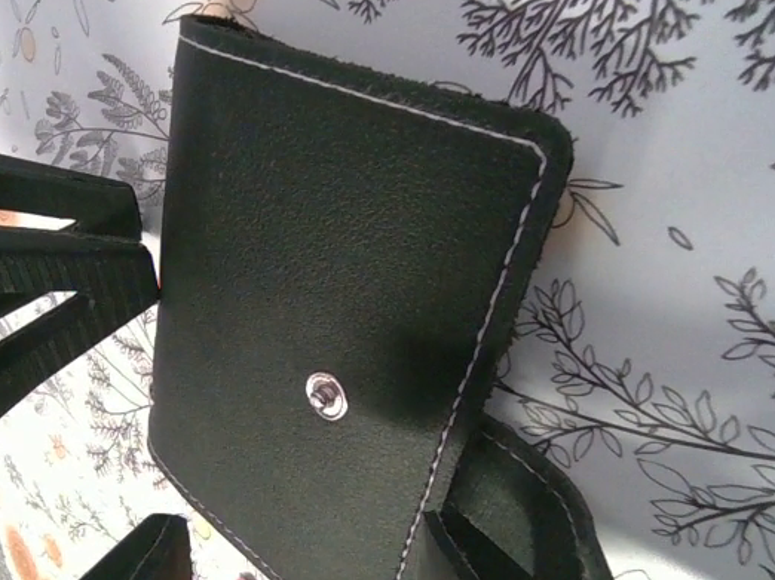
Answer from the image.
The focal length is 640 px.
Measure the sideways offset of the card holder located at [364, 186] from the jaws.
right 7 mm
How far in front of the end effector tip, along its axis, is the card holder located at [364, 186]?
20 mm
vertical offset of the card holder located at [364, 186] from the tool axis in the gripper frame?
up 49 mm
